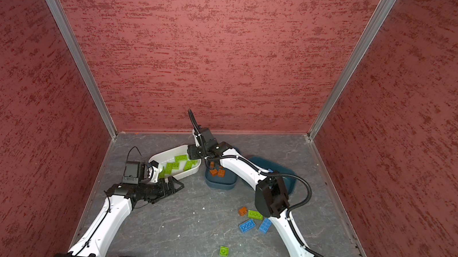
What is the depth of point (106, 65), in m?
0.961
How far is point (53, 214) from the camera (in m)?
0.776
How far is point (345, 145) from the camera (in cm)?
100.1
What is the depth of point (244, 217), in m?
0.912
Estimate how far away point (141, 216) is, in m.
0.912
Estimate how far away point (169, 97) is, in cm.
108.6
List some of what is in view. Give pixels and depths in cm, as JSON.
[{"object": "small green lego", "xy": [224, 251], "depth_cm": 83.4}]
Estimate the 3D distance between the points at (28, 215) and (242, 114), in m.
1.018
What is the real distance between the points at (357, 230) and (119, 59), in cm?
131.4
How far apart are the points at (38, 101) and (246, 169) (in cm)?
73.6
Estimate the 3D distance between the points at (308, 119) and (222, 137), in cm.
51.2
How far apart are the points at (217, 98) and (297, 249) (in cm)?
76.7
